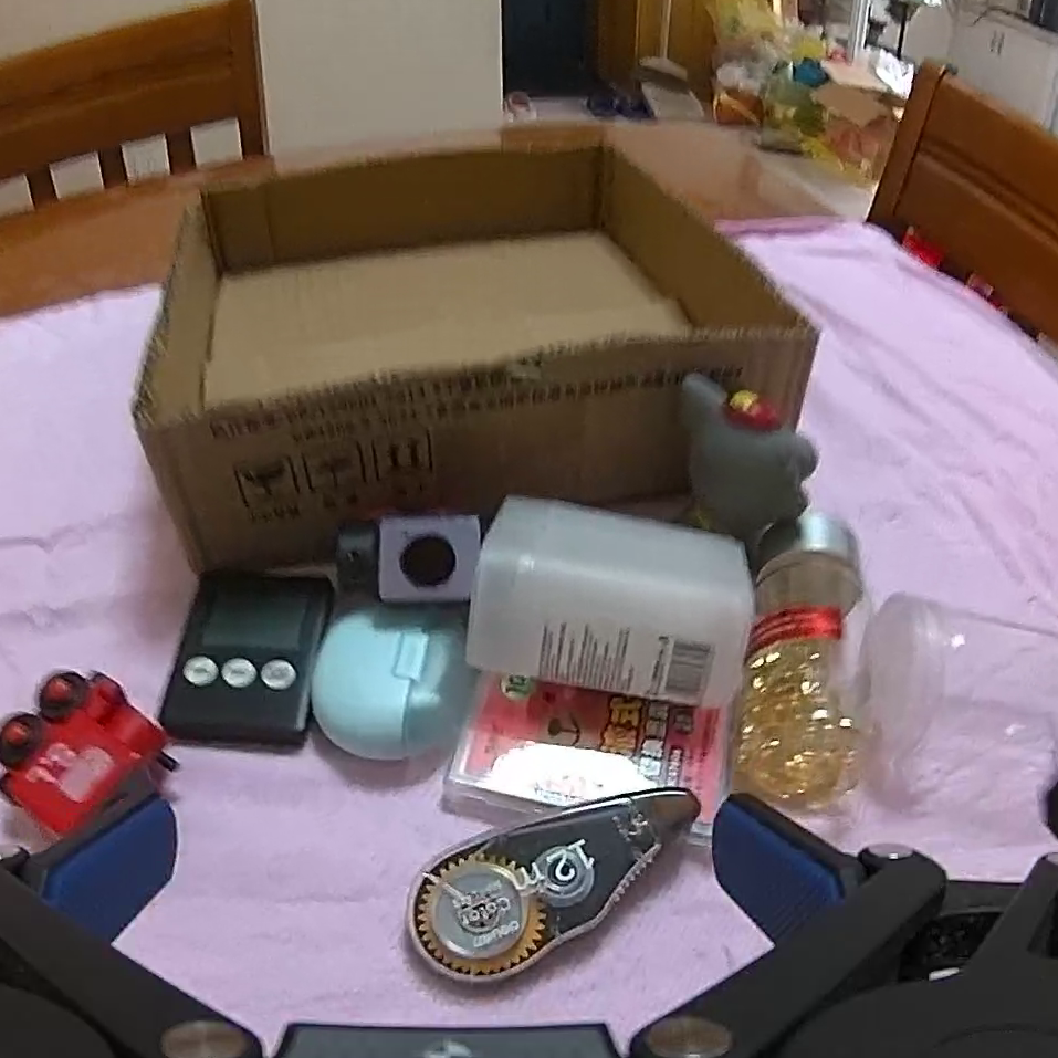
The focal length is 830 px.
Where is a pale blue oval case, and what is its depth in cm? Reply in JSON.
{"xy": [388, 692], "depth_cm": 25.1}
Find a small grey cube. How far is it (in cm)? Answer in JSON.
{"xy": [421, 557], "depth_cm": 26.0}
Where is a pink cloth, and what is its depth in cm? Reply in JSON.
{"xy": [953, 481], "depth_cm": 33.6}
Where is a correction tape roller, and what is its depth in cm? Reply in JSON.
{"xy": [544, 884], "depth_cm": 21.6}
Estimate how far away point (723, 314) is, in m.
0.35
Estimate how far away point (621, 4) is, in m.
3.00
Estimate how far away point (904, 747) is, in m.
0.24
